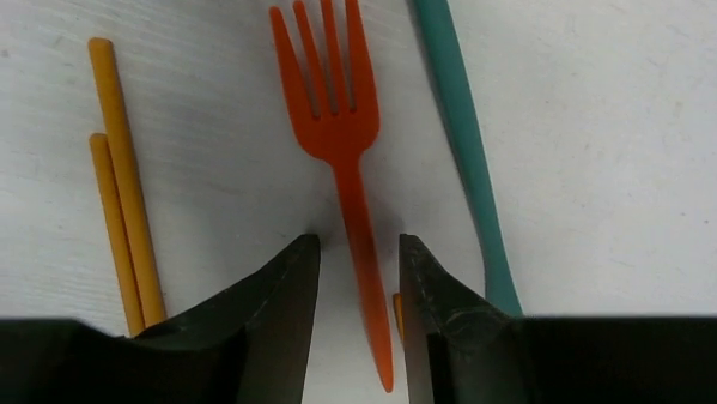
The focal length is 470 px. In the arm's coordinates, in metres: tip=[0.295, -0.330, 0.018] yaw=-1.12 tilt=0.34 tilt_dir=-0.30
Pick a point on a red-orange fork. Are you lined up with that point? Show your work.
Red-orange fork: at (339, 133)
Where the gripper would land: (357, 244)
Gap right in the image ≈ -0.004 m
Gap up in the image ≈ 0.041 m
Image right, in the arm's axes = (cos(yaw), sin(yaw)) = (cos(-1.12), sin(-1.12)) = (0.436, -0.900)
Image up, in the arm's axes = (-sin(yaw), cos(yaw)) = (0.900, 0.436)
Move = gap right × image right + gap up × image up = -0.004 × (0.436, -0.900) + 0.041 × (0.900, 0.436) = (0.035, 0.021) m
New position = tip + move = (0.295, -0.330) + (0.035, 0.021) = (0.330, -0.309) m
Distance to move = √(0.035² + 0.021²) = 0.041 m
Lined up (within 0.02 m)? 0.041 ≥ 0.02, so no
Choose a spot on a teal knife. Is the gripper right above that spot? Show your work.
Teal knife: at (455, 103)
Where the gripper would land: (357, 244)
Gap right in the image ≈ 0.027 m
Gap up in the image ≈ 0.047 m
Image right, in the arm's axes = (cos(yaw), sin(yaw)) = (cos(-1.12), sin(-1.12)) = (0.436, -0.900)
Image up, in the arm's axes = (-sin(yaw), cos(yaw)) = (0.900, 0.436)
Move = gap right × image right + gap up × image up = 0.027 × (0.436, -0.900) + 0.047 × (0.900, 0.436) = (0.054, -0.004) m
New position = tip + move = (0.295, -0.330) + (0.054, -0.004) = (0.349, -0.334) m
Distance to move = √(0.054² + (-0.004)²) = 0.054 m
Lined up (within 0.02 m)? 0.054 ≥ 0.02, so no
